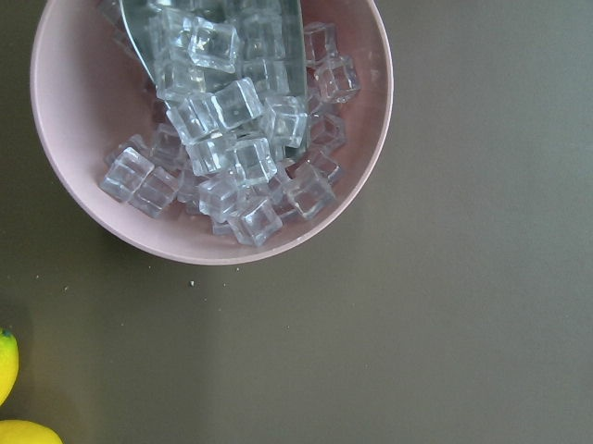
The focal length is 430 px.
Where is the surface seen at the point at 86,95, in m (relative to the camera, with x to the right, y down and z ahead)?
(-0.132, -0.079, 0.268)

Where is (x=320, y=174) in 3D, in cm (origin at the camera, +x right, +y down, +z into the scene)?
(1.4, -2.9, 26.4)

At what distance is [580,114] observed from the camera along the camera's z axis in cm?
34.0

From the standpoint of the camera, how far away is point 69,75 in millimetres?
254

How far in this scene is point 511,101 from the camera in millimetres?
338

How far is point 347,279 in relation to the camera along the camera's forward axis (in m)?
0.342

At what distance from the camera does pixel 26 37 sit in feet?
1.069

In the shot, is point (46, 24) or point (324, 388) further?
point (324, 388)

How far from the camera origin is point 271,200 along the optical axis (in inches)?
10.30

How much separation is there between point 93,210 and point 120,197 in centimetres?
3.1

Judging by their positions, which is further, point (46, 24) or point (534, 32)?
point (534, 32)

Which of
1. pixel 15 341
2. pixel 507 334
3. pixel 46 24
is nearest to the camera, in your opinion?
pixel 46 24

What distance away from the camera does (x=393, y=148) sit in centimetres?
33.7

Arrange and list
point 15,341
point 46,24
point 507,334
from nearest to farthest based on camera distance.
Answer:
point 46,24, point 15,341, point 507,334

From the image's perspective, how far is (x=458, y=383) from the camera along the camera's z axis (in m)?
0.349

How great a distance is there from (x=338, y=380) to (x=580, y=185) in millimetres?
250

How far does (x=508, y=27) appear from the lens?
0.334m

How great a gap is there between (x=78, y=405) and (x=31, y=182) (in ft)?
0.592

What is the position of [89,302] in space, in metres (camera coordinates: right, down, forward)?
(-0.164, 0.064, 0.337)

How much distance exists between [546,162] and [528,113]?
42mm

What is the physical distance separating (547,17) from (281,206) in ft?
0.869

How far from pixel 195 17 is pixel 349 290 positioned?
0.729 ft

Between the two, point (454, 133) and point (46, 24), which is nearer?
point (46, 24)
